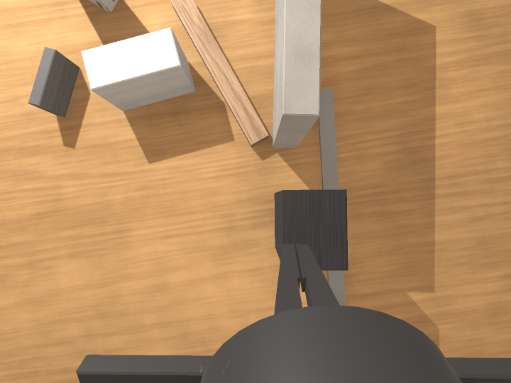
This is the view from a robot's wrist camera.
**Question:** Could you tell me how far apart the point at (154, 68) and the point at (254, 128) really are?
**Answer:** around 9.6 cm

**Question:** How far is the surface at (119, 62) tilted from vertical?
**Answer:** around 90 deg

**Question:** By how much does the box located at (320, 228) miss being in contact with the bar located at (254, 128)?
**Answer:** around 4.9 cm

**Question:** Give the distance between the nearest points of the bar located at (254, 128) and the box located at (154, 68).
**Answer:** around 1.3 cm

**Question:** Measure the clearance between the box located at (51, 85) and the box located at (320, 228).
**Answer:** around 21.5 cm

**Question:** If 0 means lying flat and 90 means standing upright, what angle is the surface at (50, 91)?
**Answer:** around 90 deg

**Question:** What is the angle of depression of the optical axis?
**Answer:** around 88 deg

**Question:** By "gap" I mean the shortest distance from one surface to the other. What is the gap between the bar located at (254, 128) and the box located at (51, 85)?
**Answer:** around 10.8 cm

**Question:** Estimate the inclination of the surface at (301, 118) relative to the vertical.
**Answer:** around 1 deg

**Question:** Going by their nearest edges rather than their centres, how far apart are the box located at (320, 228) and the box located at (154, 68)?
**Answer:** around 12.4 cm

